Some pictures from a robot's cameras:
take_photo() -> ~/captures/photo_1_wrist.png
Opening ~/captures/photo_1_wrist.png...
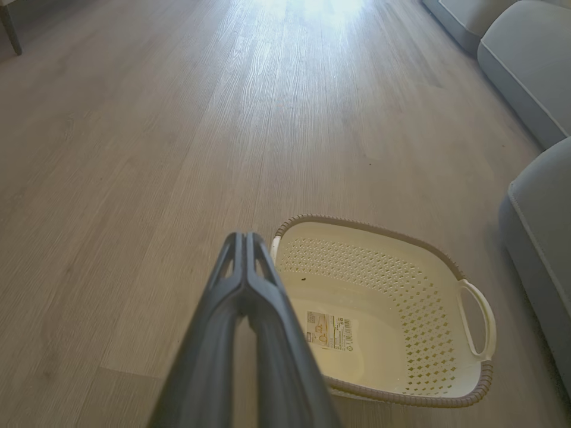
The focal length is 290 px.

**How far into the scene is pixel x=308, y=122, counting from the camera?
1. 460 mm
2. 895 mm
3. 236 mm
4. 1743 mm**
2

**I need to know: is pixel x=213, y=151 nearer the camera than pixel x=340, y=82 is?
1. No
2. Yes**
2

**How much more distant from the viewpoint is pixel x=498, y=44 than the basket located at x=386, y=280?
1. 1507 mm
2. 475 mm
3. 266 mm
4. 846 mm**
4

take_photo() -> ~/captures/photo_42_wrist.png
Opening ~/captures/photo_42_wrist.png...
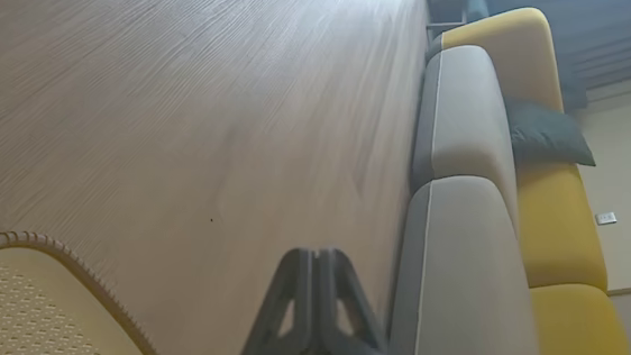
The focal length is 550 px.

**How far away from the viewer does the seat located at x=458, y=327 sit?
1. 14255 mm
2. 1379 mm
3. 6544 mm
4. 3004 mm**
2

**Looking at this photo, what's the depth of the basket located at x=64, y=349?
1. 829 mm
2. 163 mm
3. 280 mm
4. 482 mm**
4

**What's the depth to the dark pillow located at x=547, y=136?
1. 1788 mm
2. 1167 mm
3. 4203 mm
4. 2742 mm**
4

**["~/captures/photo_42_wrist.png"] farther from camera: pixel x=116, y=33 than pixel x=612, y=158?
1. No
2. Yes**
1

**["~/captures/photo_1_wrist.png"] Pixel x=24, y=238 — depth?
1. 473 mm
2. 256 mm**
1

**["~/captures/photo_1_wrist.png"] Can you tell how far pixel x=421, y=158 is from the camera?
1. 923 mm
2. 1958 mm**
1

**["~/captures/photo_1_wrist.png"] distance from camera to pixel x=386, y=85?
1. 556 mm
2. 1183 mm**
2

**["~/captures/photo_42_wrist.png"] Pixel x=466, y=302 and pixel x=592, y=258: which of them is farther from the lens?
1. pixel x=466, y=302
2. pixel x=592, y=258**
2

